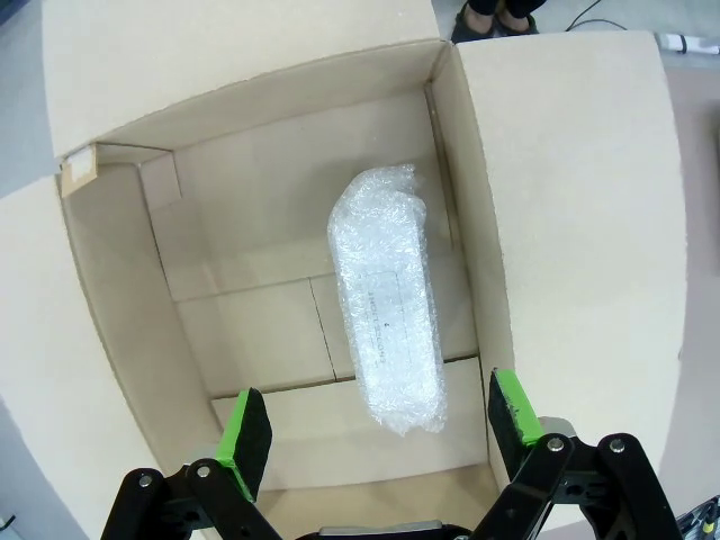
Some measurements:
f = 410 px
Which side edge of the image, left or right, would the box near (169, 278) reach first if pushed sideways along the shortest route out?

left

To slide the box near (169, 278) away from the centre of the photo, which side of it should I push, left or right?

right

